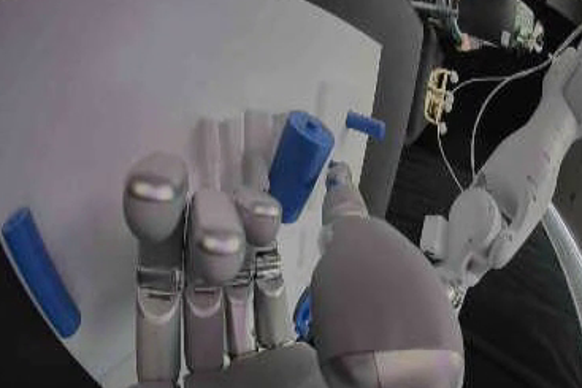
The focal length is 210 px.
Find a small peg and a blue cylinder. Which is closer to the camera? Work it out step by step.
Small peg: pixel (365, 127), depth: about 20.4 cm
Blue cylinder: pixel (297, 165), depth: about 13.1 cm
Compare the depths: 13.1 < 20.4
Closer to the camera: blue cylinder
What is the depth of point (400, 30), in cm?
29.5
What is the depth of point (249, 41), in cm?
10.5
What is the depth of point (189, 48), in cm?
8.2
